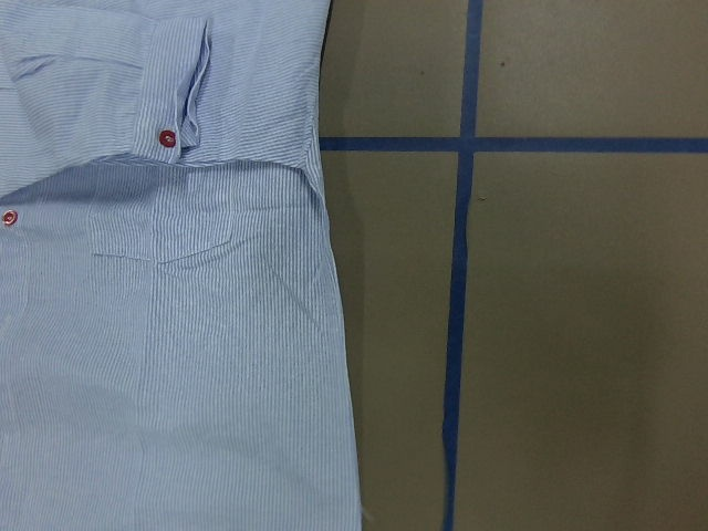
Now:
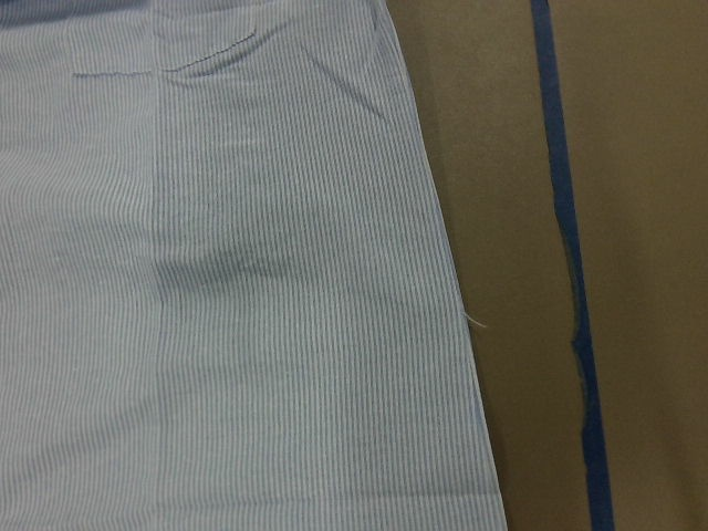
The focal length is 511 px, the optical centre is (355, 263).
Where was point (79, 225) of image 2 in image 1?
[89, 382]
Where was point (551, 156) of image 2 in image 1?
[446, 385]
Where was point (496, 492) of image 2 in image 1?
out of view
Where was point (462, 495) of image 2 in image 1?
out of view
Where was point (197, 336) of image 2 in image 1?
[165, 486]
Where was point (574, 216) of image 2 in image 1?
[455, 439]
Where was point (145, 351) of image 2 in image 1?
[129, 489]
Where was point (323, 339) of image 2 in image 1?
[254, 505]
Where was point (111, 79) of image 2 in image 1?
[120, 260]
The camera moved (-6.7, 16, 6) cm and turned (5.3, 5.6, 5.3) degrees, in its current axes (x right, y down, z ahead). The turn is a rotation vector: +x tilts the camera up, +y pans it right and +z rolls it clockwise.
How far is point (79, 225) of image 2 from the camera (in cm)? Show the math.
Same point in image 1: (89, 382)
Lens distortion: small
Without the rotation = (89, 382) rotated by (-5.3, -5.6, -5.3) degrees = (28, 471)
Parallax in y = 471 − 225 = 246 px
Pixels from centre = 471 − 263 = 208 px
Depth = (focal length × move down − pixels from centre × move ahead) ÷ parallax = (511 × 16 − 208 × 6) ÷ 246 = (8176 − 1248) ÷ 246 = 6928 ÷ 246 = 28.2 cm
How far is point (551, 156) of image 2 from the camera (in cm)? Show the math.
Same point in image 1: (446, 385)
Lens distortion: small
Without the rotation = (446, 385) rotated by (-5.3, -5.6, -5.3) degrees = (410, 427)
Parallax in y = 427 − 156 = 271 px
Pixels from centre = 427 − 263 = 164 px
Depth = (focal length × move down − pixels from centre × move ahead) ÷ parallax = (511 × 16 − 164 × 6) ÷ 271 = (8176 − 984) ÷ 271 = 7192 ÷ 271 = 26.5 cm
